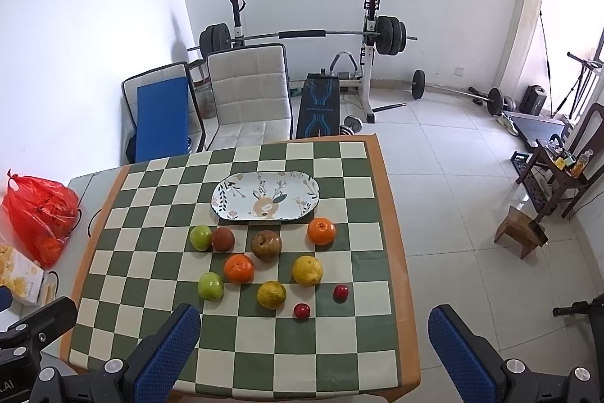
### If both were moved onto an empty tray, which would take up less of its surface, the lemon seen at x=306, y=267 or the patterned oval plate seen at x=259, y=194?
the lemon

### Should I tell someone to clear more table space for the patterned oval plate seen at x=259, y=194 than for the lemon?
yes

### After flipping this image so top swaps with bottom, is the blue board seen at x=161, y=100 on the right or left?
left

